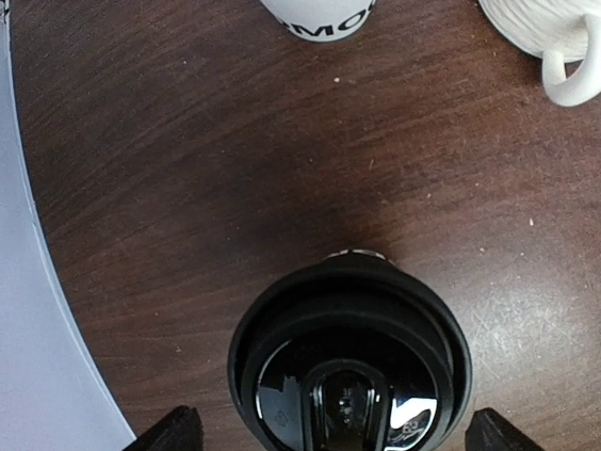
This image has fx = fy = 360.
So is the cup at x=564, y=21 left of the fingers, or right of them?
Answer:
right
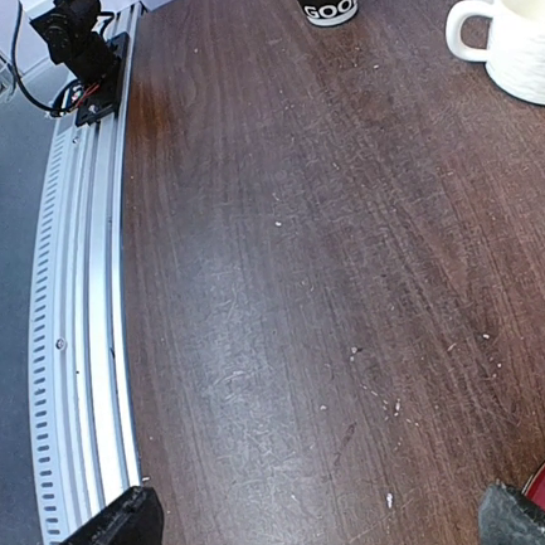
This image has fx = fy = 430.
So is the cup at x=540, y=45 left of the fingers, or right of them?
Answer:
right
